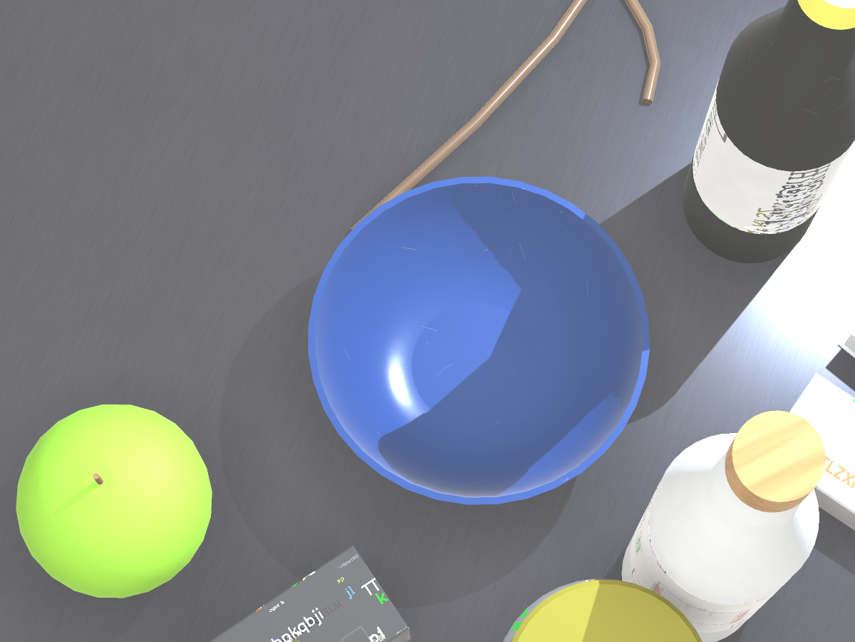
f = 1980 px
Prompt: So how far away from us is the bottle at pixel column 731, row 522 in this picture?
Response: approx. 26.6 inches

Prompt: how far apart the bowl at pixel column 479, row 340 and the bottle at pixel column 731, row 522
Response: approx. 9.1 inches

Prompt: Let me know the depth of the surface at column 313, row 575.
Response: approx. 32.3 inches

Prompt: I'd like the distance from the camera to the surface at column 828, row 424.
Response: approx. 33.5 inches

